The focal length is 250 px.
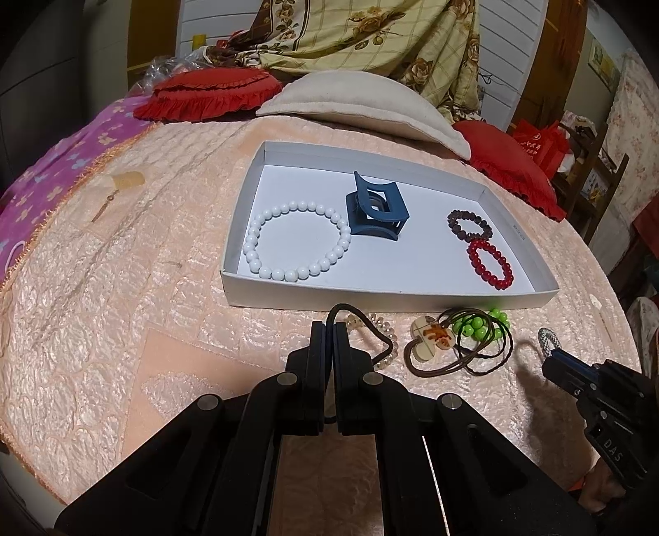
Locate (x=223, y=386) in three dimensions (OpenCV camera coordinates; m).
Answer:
(-0.059, 0.066, 0.127)

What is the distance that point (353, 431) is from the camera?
2.64 inches

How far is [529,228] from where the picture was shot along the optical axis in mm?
347

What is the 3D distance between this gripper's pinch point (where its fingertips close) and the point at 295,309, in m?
0.044

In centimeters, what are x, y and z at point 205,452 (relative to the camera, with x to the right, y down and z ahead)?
(-3.2, 4.8, 4.9)

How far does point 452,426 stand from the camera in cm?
5.5

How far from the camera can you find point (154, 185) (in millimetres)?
237

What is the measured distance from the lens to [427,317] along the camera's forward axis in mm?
176

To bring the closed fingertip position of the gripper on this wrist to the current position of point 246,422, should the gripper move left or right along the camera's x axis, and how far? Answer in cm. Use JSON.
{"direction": "left", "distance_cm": 2.2}

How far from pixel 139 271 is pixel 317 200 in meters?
0.184

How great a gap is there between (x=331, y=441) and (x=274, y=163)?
0.965 feet

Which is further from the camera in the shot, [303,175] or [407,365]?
[303,175]

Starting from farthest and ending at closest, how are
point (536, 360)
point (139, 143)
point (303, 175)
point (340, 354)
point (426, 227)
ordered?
point (139, 143)
point (303, 175)
point (426, 227)
point (536, 360)
point (340, 354)

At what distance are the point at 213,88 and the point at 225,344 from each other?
1.593 ft

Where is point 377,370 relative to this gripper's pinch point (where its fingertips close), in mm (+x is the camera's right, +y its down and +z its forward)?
(33, 29, 20)

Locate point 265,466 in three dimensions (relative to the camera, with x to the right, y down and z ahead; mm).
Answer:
(-14, 47, 46)

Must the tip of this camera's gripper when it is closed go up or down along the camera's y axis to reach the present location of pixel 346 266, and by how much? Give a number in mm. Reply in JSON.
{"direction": "up", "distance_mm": 38}

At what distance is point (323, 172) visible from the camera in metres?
0.301

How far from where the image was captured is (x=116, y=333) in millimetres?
125

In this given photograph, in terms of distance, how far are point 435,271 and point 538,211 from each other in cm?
47.8

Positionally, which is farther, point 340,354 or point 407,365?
point 407,365

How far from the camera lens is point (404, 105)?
40.3cm

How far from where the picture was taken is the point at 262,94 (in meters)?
0.412

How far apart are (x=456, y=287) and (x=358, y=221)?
110 millimetres

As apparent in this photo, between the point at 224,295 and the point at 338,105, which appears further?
the point at 338,105

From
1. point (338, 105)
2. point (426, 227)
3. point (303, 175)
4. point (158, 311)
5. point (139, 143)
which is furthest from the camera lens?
point (338, 105)

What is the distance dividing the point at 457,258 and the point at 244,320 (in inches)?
8.26
